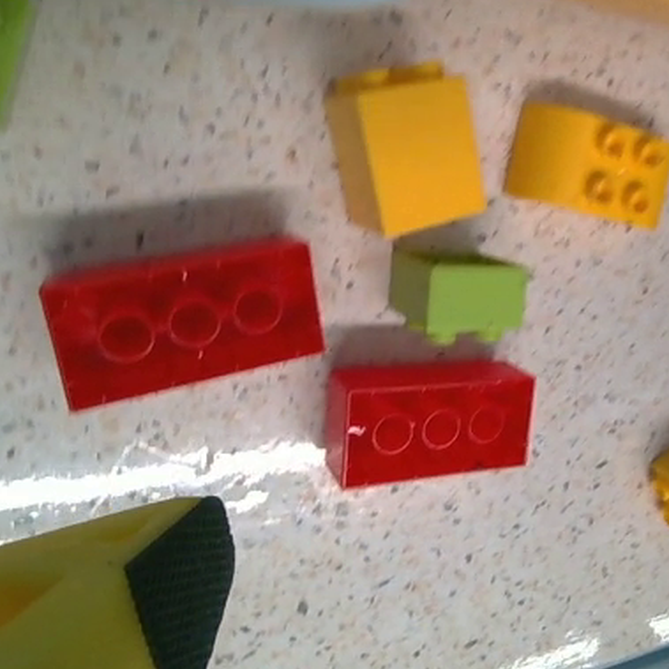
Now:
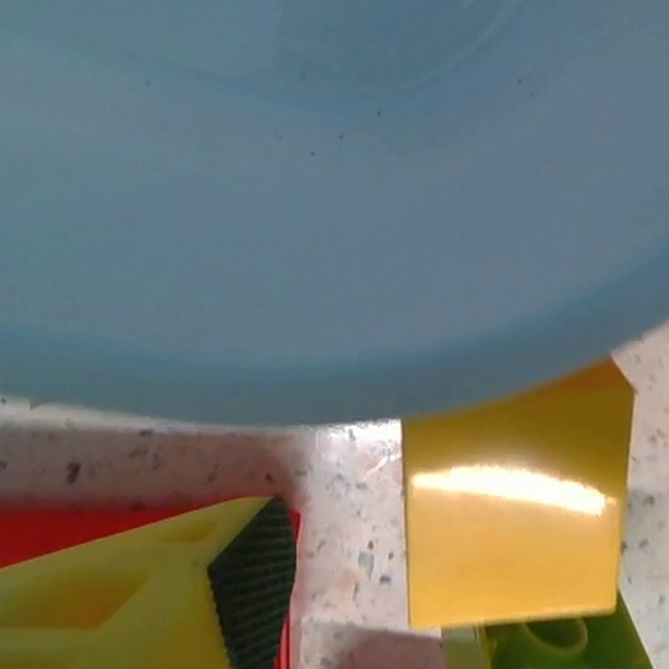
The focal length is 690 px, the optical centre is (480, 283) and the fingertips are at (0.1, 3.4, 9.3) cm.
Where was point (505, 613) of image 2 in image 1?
[431, 217]
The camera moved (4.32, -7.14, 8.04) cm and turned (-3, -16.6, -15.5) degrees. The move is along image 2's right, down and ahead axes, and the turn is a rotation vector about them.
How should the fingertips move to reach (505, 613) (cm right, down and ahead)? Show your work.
Same point in image 1: (431, 217)
Lens distortion: small
With the camera's turn undone = (431, 217) rotated by (3, 16.6, 15.5) degrees = (657, 195)
Disparity in y = 195 - 613 = -418 px
Pixels from centre = 195 - 283 = -88 px
Depth = (focal length * move down - pixels from centre * move ahead) / disparity = (690 * (-7.14) - (-88) * 8.04) / (-418) = (-4926.6 - (-707.52)) / (-418) = -4219.08 / (-418) = 10.1 cm
Right of the camera = (x - centre x) * depth / focal length = (505 - 480) * 10.1 / 690 = 0.4 cm
Down from the camera = (y - centre y) * depth / focal length = (613 - 283) * 10.1 / 690 = 4.8 cm
Offset = (right, down, depth) - fingertips = (0.4, 4.8, 10.1) - (0.1, 3.4, 9.3) = (0.3, 1.4, 0.8) cm
If I closed now, would that point be between the fingertips? maybe
